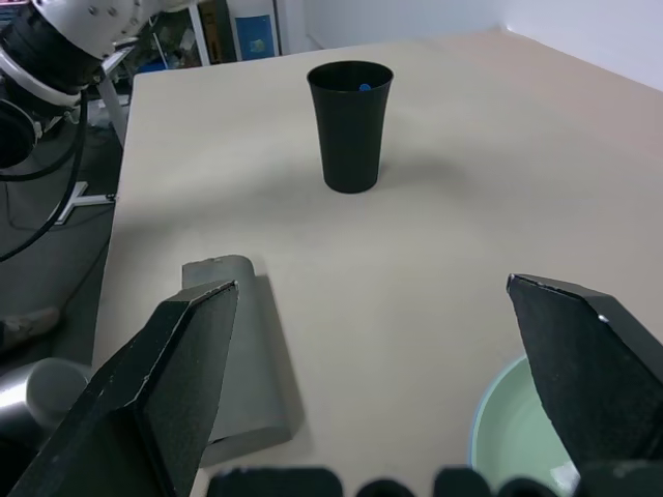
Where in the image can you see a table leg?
[95, 200]

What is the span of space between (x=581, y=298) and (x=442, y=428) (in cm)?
19.4

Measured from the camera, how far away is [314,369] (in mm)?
272

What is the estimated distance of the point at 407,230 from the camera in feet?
1.216

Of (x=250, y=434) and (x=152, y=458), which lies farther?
(x=250, y=434)

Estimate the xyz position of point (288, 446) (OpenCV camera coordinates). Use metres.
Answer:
(-0.021, 0.114, 0.234)

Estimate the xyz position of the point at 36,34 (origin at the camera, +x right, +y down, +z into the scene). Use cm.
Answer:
(-20.2, -15.1, 28.2)

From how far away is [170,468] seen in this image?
0.065 meters

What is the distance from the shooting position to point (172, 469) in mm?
66

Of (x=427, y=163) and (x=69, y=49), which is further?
(x=427, y=163)

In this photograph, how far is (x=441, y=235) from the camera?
1.197ft

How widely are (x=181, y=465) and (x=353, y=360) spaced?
0.215m

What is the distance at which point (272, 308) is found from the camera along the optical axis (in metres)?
0.311

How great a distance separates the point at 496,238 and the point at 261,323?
222mm

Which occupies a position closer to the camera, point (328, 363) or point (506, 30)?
point (328, 363)

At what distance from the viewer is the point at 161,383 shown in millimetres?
63

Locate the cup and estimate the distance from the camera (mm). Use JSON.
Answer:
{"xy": [350, 125], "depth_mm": 370}

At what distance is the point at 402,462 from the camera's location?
228 mm
